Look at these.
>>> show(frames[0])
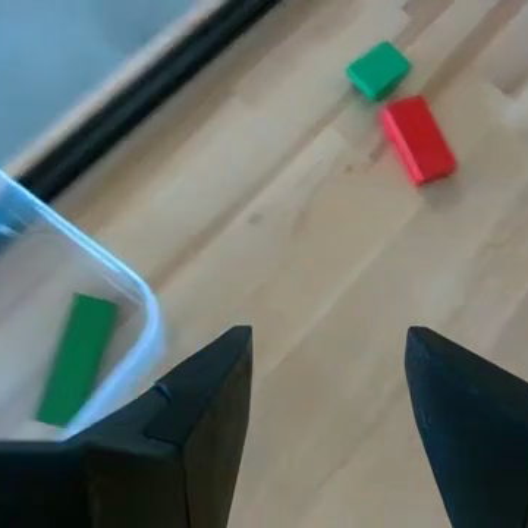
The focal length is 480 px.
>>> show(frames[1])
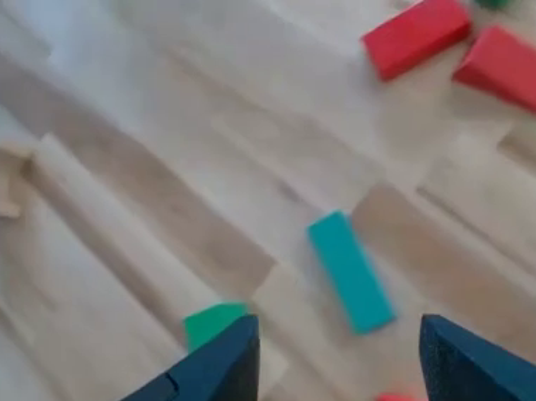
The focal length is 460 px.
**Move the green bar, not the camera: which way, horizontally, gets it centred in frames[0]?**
Right.

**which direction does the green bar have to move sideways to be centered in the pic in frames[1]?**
Left.

